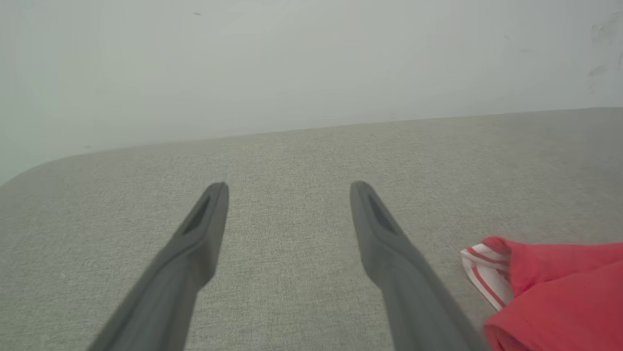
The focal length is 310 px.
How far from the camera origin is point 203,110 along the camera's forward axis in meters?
0.61

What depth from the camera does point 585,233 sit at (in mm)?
266

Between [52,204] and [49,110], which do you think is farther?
[49,110]

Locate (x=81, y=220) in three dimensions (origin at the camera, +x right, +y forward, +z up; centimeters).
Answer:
(-23.2, 30.1, -4.5)

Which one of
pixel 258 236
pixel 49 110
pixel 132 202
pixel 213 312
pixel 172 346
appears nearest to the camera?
pixel 172 346

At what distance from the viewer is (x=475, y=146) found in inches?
15.81

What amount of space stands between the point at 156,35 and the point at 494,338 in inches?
24.26

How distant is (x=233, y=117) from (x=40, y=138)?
0.39m

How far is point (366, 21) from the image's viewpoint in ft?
1.86

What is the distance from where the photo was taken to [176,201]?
31.7 centimetres

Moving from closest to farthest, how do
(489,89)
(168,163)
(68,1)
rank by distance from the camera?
(168,163), (68,1), (489,89)

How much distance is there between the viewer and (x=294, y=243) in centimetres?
26.4

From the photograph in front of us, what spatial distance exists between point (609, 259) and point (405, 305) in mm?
272

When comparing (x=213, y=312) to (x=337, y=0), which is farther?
(x=337, y=0)

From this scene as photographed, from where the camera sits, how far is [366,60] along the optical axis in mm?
607

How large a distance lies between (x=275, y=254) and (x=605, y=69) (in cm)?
89.2

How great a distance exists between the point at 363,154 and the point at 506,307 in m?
0.23

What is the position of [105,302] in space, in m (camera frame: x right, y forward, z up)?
(-0.152, 0.221, -0.093)

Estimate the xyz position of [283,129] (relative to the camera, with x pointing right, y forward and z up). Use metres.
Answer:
(-0.060, 0.656, 0.099)

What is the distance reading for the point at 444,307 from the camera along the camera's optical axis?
0.06 metres

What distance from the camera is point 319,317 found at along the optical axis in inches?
8.34

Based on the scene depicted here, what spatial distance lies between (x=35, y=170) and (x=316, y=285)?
1.493ft

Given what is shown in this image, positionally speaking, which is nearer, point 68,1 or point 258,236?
point 258,236
